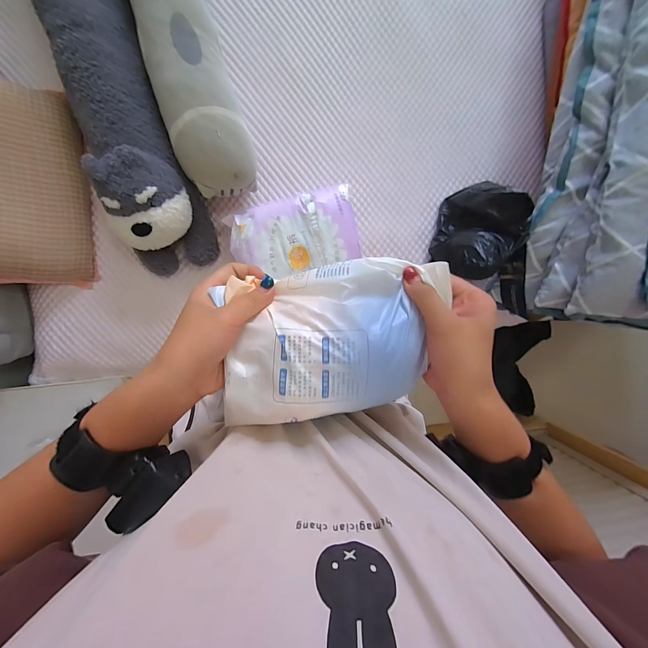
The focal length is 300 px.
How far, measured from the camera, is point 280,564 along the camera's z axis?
0.159m

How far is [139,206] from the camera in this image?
63.8cm

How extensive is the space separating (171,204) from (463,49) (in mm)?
901

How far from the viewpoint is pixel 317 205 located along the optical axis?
2.367 feet

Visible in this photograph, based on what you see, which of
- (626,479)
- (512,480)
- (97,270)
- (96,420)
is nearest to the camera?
(96,420)

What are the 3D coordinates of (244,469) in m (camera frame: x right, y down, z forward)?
(-0.057, 0.105, 0.217)

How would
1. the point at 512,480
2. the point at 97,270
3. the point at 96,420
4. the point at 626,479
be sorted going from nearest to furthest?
the point at 96,420 → the point at 512,480 → the point at 97,270 → the point at 626,479

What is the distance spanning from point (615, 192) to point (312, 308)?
2.310 feet

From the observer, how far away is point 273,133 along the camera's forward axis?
811 mm

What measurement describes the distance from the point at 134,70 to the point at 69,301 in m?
0.563

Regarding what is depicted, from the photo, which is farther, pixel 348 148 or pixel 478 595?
pixel 348 148

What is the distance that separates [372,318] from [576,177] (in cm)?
72.6

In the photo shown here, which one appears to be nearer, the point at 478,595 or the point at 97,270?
the point at 478,595

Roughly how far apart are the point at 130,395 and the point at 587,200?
0.874 meters

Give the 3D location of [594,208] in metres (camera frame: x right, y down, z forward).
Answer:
(0.556, -0.237, 0.619)

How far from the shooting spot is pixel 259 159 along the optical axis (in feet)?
2.641

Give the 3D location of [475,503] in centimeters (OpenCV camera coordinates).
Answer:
(10.3, 12.2, 20.5)

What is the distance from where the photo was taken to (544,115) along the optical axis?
0.844 meters

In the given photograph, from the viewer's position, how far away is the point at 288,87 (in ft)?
2.665

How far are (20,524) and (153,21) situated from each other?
84.4 cm

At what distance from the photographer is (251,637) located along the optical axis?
0.425ft

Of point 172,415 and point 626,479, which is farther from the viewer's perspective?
point 626,479

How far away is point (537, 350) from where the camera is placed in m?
1.619
